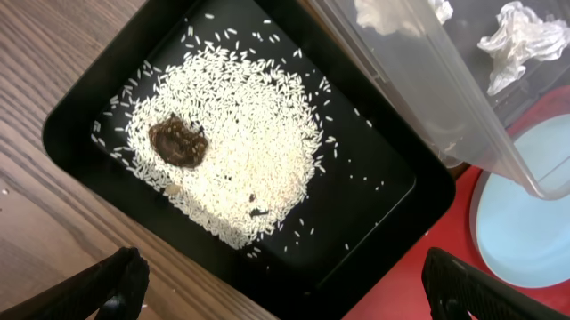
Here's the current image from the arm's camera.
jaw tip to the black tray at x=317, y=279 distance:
21 cm
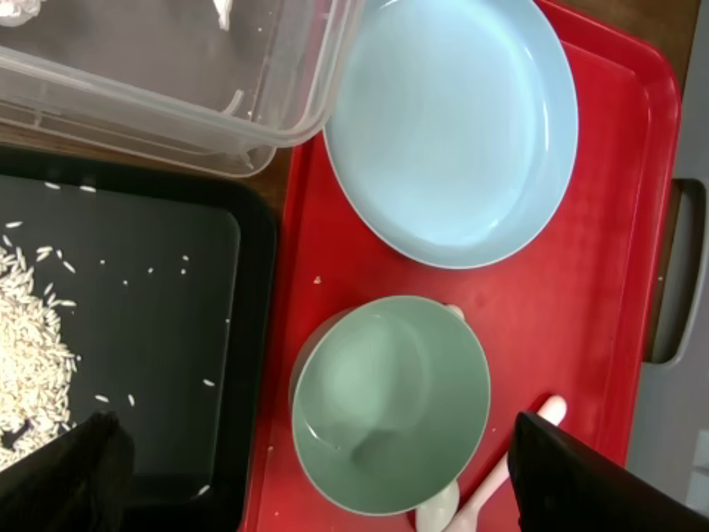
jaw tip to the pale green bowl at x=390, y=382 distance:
22 cm
